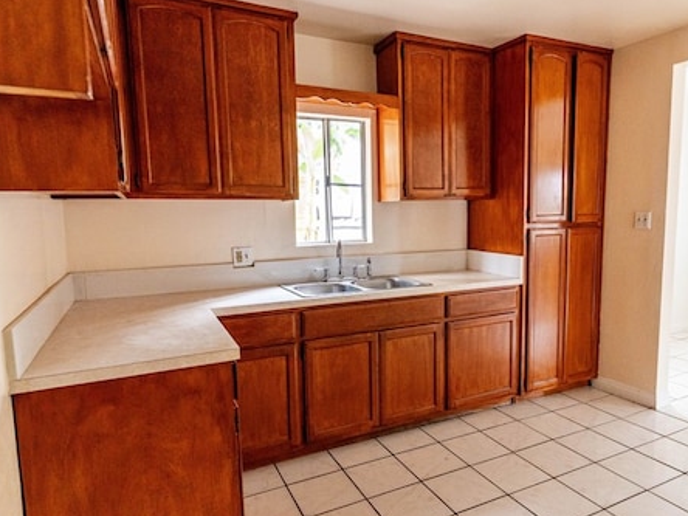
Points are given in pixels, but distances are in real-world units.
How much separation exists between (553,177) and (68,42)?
2964 mm

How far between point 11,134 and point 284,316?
1364 mm

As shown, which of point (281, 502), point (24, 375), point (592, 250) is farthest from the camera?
point (592, 250)

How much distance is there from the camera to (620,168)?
3.14 metres

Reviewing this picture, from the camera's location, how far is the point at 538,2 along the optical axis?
96.8 inches

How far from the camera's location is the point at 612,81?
317 cm

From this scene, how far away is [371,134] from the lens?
3273 mm

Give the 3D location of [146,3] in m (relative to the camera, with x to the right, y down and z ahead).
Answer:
(-0.90, -1.18, 2.41)

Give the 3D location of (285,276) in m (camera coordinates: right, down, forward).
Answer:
(-0.35, 0.12, 3.03)

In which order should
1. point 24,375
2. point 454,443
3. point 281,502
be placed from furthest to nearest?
point 454,443 → point 281,502 → point 24,375

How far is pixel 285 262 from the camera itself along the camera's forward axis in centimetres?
303

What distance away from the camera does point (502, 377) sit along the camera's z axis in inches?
122

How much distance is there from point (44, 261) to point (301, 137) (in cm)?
165

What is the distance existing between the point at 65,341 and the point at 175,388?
1.67 ft

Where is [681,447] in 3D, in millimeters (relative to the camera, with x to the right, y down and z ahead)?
(1873, 1054, 2430)

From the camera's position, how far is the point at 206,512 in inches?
66.2

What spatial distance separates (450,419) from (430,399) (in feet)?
0.82

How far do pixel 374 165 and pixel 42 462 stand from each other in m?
2.42

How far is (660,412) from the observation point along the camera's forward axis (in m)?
2.88

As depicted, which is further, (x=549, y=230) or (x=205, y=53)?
(x=549, y=230)

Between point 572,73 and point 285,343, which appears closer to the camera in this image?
point 285,343

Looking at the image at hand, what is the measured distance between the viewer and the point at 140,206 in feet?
8.99

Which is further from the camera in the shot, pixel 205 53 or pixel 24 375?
pixel 205 53
